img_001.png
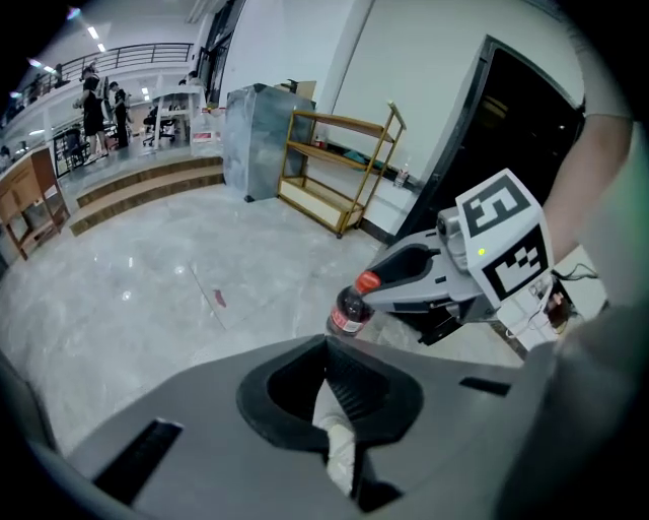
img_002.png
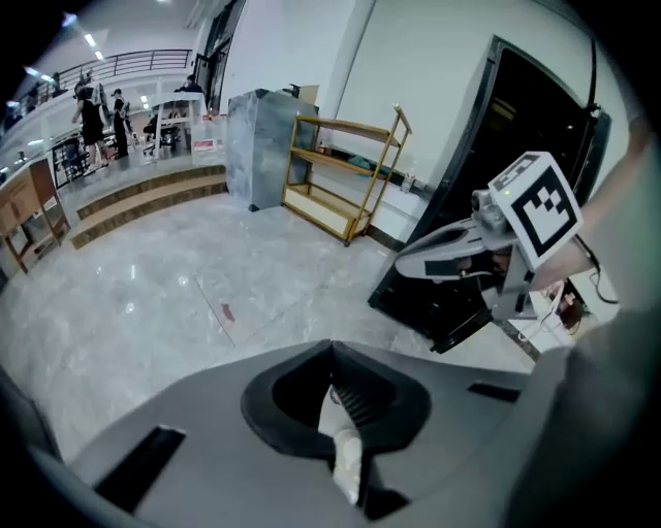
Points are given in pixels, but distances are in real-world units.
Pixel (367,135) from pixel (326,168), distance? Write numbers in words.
Forty-five centimetres.
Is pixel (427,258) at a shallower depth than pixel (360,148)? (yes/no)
Yes.
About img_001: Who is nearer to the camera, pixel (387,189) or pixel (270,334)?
Pixel (270,334).
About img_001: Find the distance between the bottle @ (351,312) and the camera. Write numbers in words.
Nineteen centimetres.
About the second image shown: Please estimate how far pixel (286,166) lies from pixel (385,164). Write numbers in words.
Seventy-five centimetres.
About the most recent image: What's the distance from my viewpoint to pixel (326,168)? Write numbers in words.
One hundred seventeen centimetres.
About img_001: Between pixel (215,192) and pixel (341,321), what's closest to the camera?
Pixel (341,321).
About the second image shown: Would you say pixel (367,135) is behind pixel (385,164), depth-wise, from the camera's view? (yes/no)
No.
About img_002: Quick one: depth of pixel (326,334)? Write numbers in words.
Fifty-five centimetres.
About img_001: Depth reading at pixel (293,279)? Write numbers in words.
Sixty-seven centimetres.
